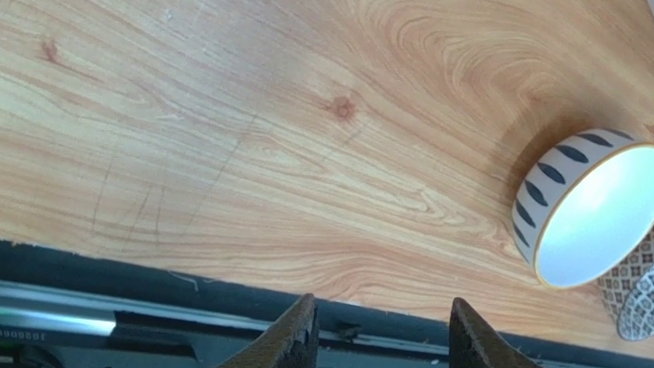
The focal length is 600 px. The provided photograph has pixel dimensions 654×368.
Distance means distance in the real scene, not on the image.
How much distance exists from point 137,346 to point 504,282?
27.2cm

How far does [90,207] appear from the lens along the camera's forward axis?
0.928ft

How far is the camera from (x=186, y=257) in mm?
320

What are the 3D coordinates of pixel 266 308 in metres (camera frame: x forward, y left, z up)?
(0.377, 0.037, -0.078)

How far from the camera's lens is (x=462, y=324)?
12.1 centimetres

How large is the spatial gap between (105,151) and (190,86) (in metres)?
0.046

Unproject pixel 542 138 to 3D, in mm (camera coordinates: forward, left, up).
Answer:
(384, -141, 29)

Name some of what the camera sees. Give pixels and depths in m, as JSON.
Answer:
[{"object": "white bowl", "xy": [599, 213], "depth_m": 0.399}]

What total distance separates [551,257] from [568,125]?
0.088 m

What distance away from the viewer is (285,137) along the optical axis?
0.305 metres

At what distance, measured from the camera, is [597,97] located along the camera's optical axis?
0.384 metres

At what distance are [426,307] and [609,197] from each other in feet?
0.489

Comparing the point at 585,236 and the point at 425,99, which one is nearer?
the point at 425,99

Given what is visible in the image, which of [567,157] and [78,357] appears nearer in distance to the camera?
[78,357]

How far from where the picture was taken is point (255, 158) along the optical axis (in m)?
0.304

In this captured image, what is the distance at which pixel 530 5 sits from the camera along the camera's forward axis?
0.323m

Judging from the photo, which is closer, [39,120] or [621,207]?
[39,120]

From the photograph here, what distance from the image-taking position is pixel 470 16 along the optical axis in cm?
31.1
